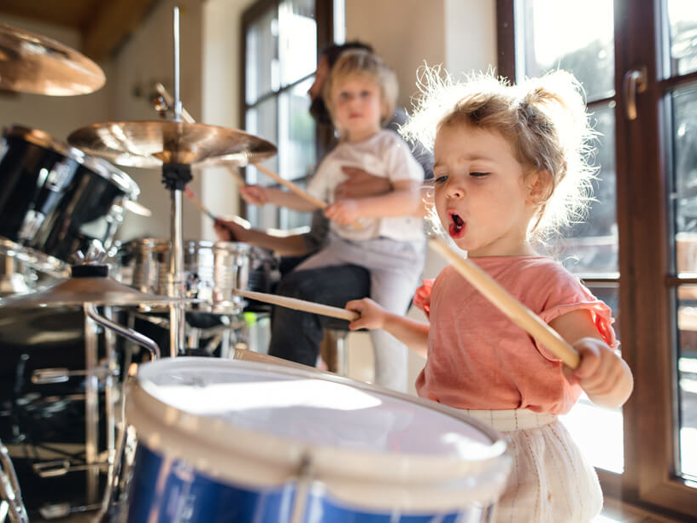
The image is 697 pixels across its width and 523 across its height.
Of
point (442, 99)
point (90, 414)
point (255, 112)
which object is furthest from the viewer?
point (255, 112)

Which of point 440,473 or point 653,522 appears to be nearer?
point 440,473

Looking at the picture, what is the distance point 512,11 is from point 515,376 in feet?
4.00

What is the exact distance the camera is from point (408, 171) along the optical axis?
1459 millimetres

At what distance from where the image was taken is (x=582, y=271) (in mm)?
1495

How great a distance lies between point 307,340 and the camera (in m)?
1.36

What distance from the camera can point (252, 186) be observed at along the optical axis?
5.59ft

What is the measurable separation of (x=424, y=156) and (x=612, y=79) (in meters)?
0.49

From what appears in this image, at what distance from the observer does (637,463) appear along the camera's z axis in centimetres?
130

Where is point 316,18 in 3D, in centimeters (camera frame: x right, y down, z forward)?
(-13, -100, 235)

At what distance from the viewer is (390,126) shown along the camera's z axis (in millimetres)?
1630

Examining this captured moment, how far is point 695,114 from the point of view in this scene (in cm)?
126

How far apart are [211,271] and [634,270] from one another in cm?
99

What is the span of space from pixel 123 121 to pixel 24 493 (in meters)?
1.09

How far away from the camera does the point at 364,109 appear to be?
1537 millimetres

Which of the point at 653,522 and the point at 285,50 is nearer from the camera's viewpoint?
the point at 653,522

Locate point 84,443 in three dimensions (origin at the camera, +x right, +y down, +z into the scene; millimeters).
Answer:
(-901, 622, 1939)

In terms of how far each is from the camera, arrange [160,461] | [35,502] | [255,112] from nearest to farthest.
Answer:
1. [160,461]
2. [35,502]
3. [255,112]

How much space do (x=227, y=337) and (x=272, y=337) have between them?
1.16 ft

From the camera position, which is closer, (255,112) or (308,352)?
(308,352)

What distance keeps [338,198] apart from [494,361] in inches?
34.9

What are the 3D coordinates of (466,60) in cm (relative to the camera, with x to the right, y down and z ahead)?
(32, -55, 155)

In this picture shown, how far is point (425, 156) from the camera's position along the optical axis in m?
1.54
